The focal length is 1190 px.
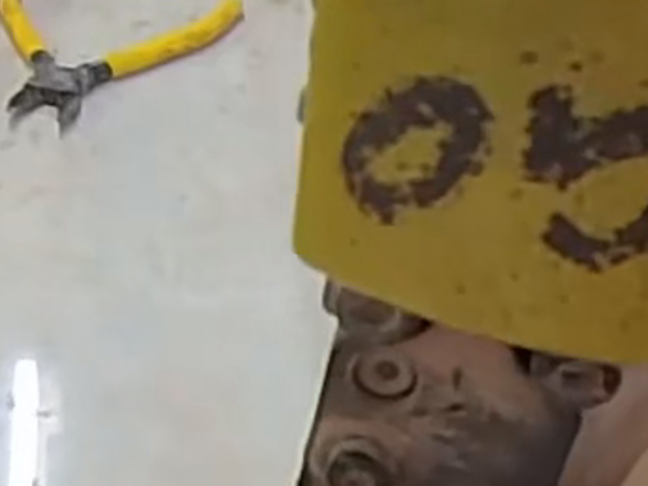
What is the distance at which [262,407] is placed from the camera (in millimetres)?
350

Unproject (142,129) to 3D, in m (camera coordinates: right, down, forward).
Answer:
(-0.072, -0.045, 0.464)

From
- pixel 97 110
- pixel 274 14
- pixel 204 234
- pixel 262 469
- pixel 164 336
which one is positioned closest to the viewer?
pixel 262 469

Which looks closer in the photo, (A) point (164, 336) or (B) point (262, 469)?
(B) point (262, 469)

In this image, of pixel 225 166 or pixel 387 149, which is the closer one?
pixel 387 149

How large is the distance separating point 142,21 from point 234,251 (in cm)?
16.2

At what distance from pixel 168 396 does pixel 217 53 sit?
199 mm

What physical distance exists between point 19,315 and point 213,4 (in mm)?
219

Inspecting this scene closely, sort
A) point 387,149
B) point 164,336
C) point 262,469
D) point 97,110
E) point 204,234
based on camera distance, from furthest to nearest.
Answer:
point 97,110 → point 204,234 → point 164,336 → point 262,469 → point 387,149

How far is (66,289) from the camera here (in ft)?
1.26

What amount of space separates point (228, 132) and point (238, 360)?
5.12 inches

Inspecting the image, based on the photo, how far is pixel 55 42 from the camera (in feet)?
1.64

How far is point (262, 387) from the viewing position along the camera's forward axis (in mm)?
356

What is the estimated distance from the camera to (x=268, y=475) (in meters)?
0.33

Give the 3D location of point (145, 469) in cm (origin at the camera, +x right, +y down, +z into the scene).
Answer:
(-4.9, 6.3, 32.9)

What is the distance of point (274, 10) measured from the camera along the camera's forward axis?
54.1 cm

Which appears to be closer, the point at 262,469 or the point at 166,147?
the point at 262,469

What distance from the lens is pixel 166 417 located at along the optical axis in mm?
344

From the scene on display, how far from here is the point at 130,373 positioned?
0.36 m

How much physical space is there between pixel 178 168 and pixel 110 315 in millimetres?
87

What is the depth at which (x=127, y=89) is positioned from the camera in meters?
0.48

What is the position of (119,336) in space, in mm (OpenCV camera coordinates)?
(-64, 29, 369)

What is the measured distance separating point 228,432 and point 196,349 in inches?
1.43
